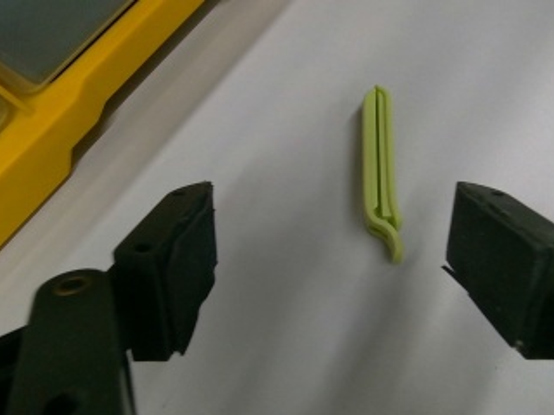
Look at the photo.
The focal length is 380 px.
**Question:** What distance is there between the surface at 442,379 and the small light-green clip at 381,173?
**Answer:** 6.8 centimetres

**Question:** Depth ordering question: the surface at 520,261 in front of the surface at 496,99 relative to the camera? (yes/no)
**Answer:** yes

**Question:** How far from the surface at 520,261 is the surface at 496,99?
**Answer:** 9.9 centimetres

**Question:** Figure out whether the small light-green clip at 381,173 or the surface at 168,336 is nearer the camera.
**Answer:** the surface at 168,336

